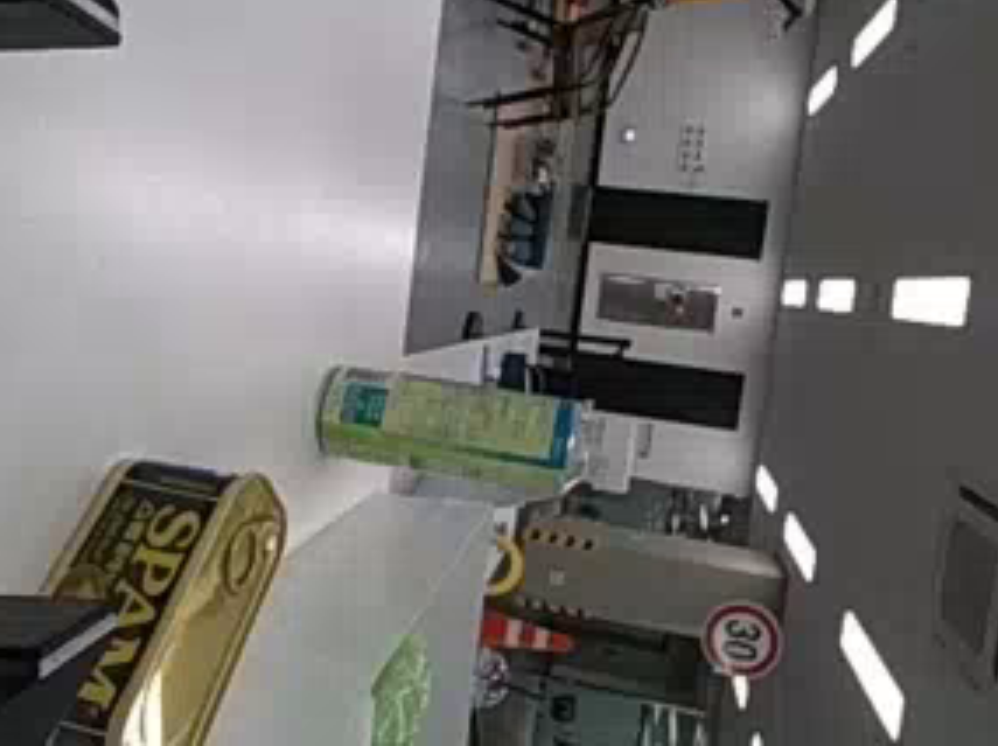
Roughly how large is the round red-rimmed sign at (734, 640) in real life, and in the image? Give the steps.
Actual size ≈ 46.2 cm
Opposite edges: (702, 640), (782, 640)
Size in the image = 782 − 702 = 80 px
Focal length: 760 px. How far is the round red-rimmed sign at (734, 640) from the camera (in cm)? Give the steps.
Distance from the camera = focal length × actual size / size in the image = 760 × 46.2 / 80 = 438.9 cm
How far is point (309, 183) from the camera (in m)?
0.40
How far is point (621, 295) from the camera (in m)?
10.49
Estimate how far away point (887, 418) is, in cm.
533.8
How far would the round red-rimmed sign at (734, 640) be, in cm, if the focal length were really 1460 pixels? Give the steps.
Distance from the camera = focal length × actual size / size in the image = 1460 × 46.2 / 80 = 843.1 cm
